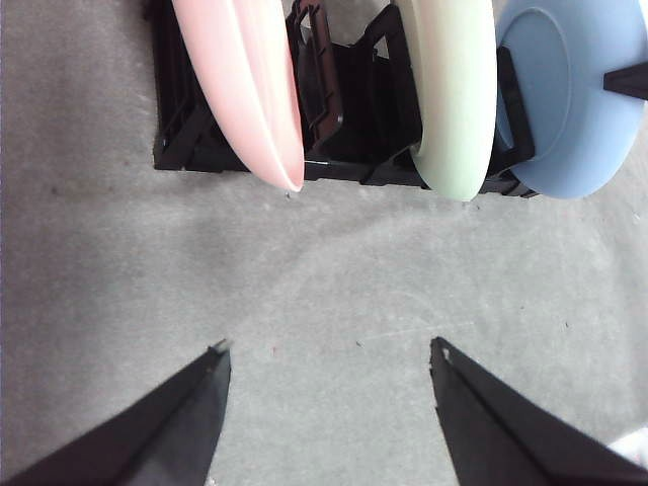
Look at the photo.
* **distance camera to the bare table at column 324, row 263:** 33.6 cm.
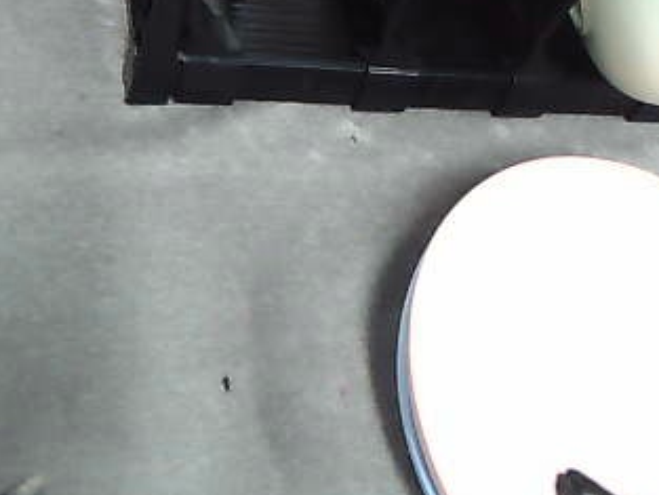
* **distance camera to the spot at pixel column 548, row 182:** 38.1 cm.
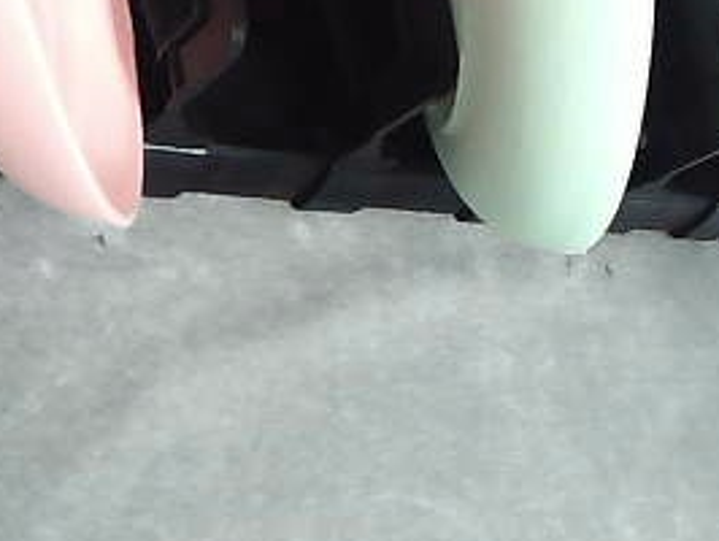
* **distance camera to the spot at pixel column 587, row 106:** 27.4 cm.
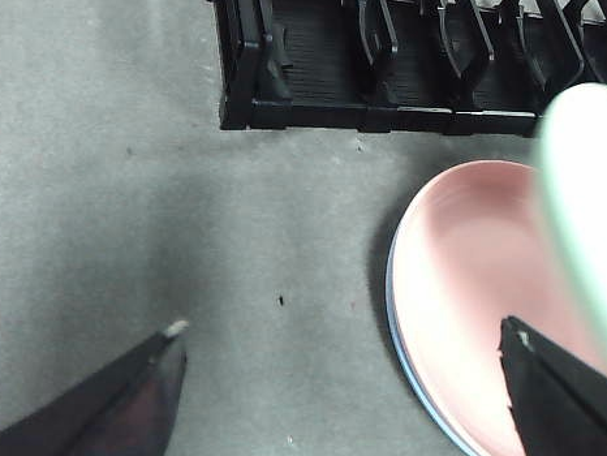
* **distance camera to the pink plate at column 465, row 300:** 36.7 cm.
